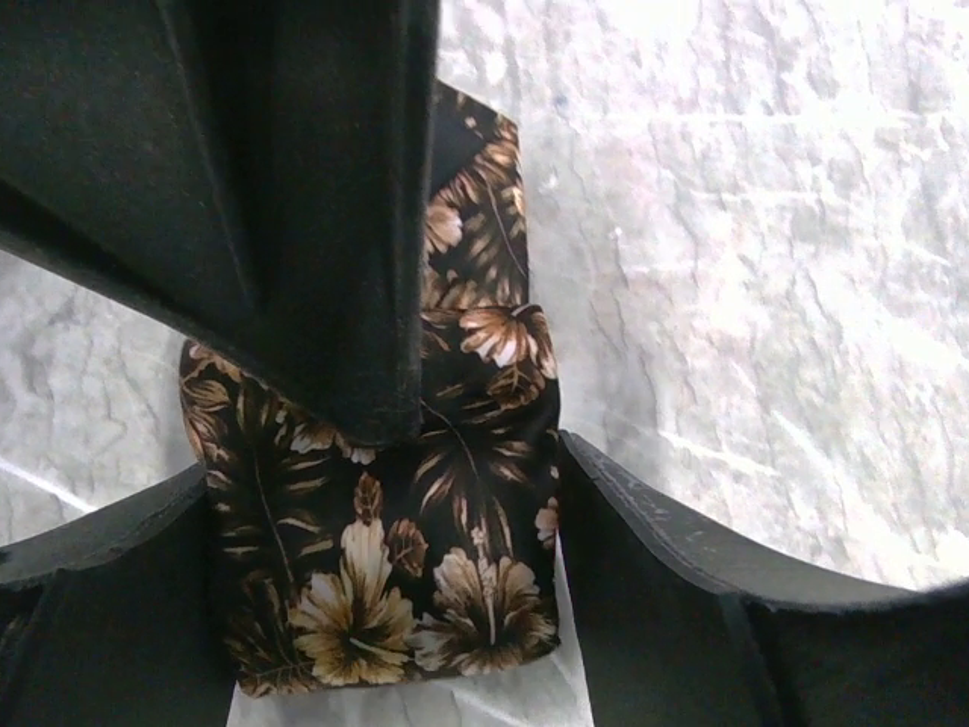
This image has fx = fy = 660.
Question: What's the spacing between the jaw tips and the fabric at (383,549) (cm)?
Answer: 4.5 cm.

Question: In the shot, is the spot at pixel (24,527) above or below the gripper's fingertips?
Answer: Below.

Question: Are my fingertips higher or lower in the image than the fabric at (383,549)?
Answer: Higher.

